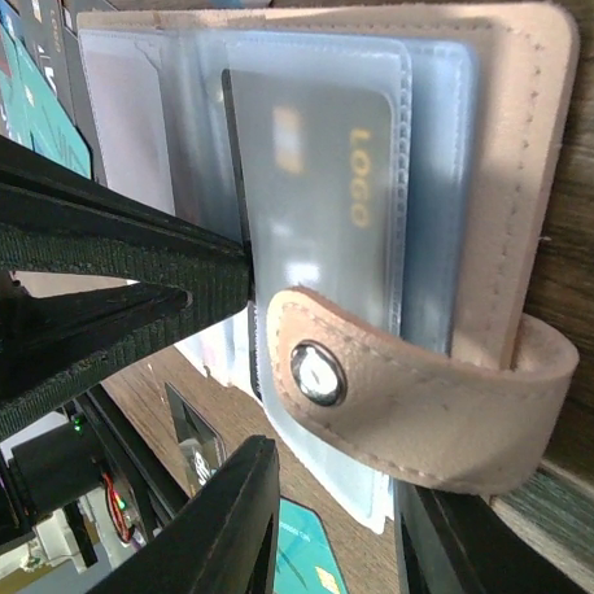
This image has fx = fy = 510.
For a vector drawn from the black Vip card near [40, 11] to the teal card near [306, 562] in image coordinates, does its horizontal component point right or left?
right
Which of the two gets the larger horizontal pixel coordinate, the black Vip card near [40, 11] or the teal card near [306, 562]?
the teal card
